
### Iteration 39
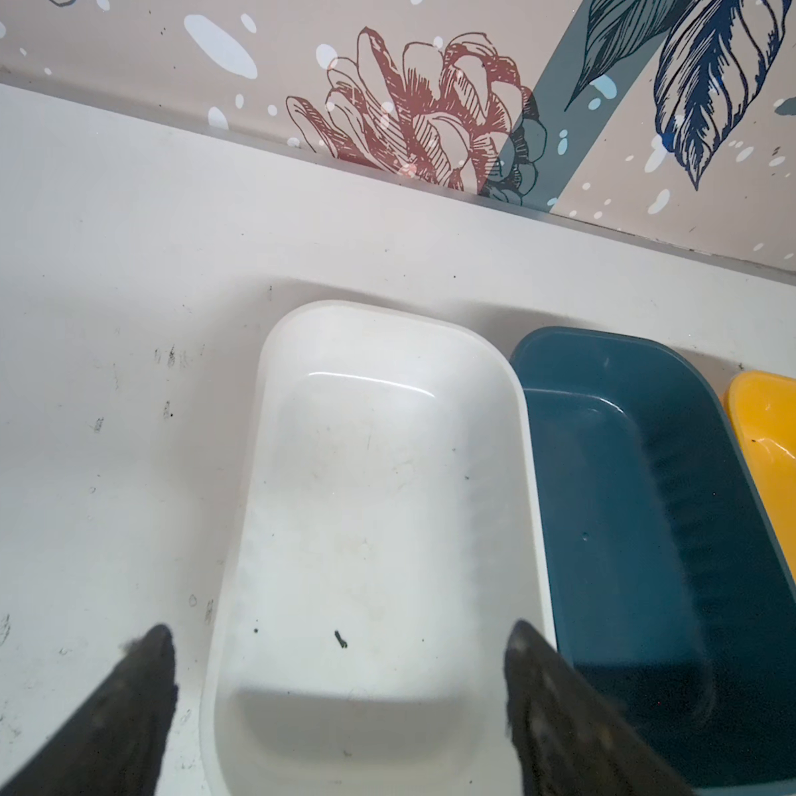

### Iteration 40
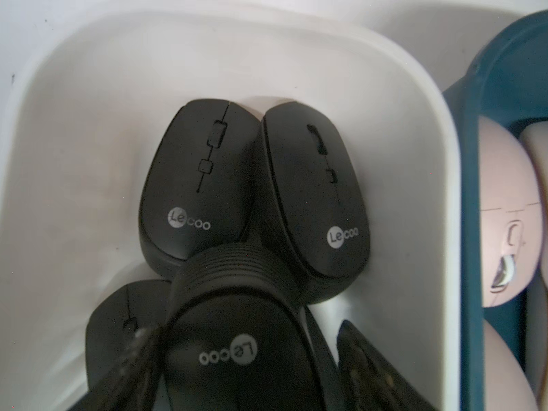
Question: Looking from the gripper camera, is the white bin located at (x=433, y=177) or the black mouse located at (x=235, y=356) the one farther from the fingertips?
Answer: white bin

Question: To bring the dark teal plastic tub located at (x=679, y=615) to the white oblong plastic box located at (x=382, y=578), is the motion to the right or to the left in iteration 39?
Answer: left

